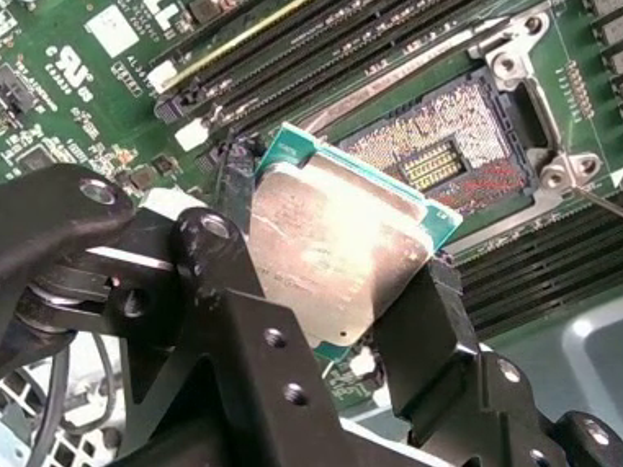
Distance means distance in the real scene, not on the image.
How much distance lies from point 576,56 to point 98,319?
0.176 m

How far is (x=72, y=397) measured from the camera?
304 mm

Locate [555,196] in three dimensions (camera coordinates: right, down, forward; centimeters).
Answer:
(8.8, -1.3, 23.9)

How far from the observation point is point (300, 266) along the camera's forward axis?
148 millimetres

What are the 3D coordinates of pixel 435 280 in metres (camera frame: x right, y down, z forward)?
(0.028, 0.011, 0.145)

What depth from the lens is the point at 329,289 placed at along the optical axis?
150 mm

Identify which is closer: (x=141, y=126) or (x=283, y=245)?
(x=283, y=245)

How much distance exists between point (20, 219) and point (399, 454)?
0.063 meters

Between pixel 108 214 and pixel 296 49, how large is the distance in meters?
0.123

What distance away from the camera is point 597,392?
239mm

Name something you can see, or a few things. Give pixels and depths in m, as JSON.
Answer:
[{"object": "cpu", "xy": [340, 229], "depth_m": 0.146}]

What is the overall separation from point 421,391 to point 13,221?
8.4 cm

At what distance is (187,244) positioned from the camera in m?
0.111

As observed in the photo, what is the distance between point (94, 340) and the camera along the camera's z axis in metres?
0.289

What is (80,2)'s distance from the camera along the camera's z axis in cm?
20.3

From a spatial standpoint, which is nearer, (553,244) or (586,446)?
(586,446)

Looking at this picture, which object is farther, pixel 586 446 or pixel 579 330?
pixel 579 330

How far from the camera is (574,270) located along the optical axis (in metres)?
0.256
